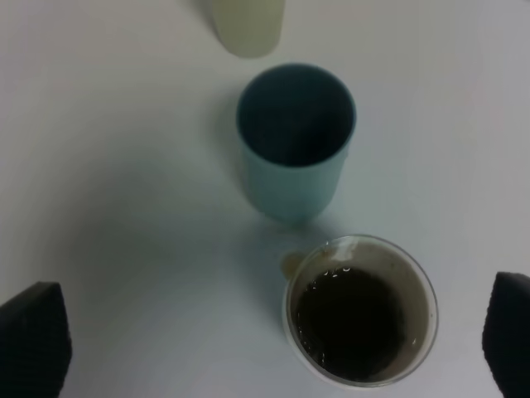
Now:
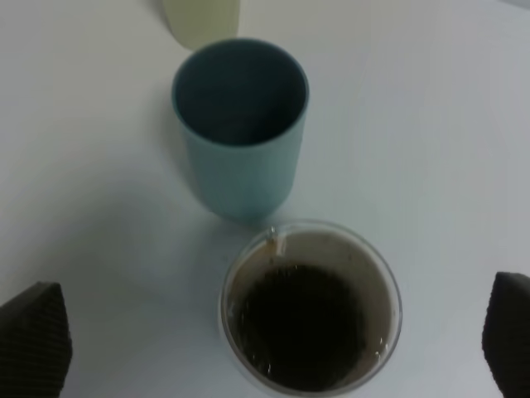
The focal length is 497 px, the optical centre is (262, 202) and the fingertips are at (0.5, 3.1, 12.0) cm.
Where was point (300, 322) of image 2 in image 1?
[347, 318]
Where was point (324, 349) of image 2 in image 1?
[367, 341]
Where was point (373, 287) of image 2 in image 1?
[412, 291]
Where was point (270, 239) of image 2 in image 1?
[324, 250]
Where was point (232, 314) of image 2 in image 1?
[292, 313]
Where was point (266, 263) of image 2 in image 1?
[318, 267]
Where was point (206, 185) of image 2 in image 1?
[260, 193]
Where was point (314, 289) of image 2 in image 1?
[358, 289]
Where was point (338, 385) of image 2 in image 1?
[382, 373]
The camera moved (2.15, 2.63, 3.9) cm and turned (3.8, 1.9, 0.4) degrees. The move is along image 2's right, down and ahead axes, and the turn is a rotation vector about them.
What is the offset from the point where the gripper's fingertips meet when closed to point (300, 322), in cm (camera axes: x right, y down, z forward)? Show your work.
In image 1: (347, 318)
Lens distortion: small
Without the rotation = (347, 318) rotated by (-3.8, -1.9, -0.4) degrees = (332, 352)
Parallax in x = 332 − 300 = 32 px
Pixels from centre = 332 − 262 = 70 px
Depth = (focal length × move right − pixels from centre × move ahead) ÷ parallax = (497 × 2.15 − 70 × 3.9) ÷ 32 = (1068.55 − 273) ÷ 32 = 795.55 ÷ 32 = 24.9 cm
Right of the camera = (x − centre x) × depth ÷ focal length = (300 − 262) × 24.9 ÷ 497 = 1.9 cm
Down from the camera = (y − centre y) × depth ÷ focal length = (322 − 202) × 24.9 ÷ 497 = 6.0 cm
From the fingertips = (right, down, depth) − fingertips = (1.9, 6.0, 24.9) − (0.5, 3.1, 12.0) = (1.4, 2.9, 12.9) cm
Between the fingers? no
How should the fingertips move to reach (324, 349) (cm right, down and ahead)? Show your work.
In image 1: (367, 341)
Lens distortion: small
Without the rotation = (367, 341) rotated by (-3.8, -1.9, -0.4) degrees = (353, 376)
Parallax in x = 353 − 324 = 29 px
Pixels from centre = 353 − 262 = 91 px
Depth = (focal length × move right − pixels from centre × move ahead) ÷ parallax = (497 × 2.15 − 91 × 3.9) ÷ 29 = (1068.55 − 354.9) ÷ 29 = 713.65 ÷ 29 = 24.6 cm
Right of the camera = (x − centre x) × depth ÷ focal length = (324 − 262) × 24.6 ÷ 497 = 3.1 cm
Down from the camera = (y − centre y) × depth ÷ focal length = (349 − 202) × 24.6 ÷ 497 = 7.3 cm
From the fingertips = (right, down, depth) − fingertips = (3.1, 7.3, 24.6) − (0.5, 3.1, 12.0) = (2.6, 4.2, 12.6) cm
Between the fingers? no
